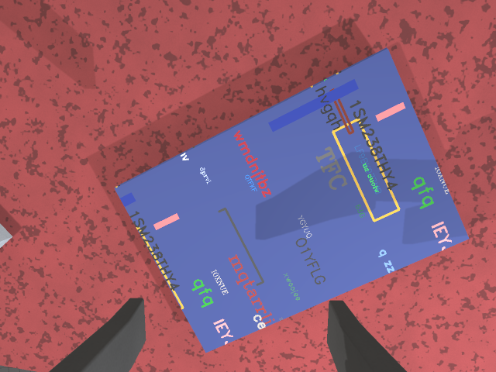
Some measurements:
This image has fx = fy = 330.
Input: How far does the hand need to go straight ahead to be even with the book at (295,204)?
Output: 8.9 cm ahead.
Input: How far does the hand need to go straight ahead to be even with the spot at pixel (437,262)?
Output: 10.4 cm ahead.
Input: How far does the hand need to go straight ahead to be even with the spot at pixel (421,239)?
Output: 8.5 cm ahead.
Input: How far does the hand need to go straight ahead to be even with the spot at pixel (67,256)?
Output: 11.5 cm ahead.
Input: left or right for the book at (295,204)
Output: Right, as far as I can tell.
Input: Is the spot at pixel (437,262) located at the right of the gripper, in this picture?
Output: Yes.
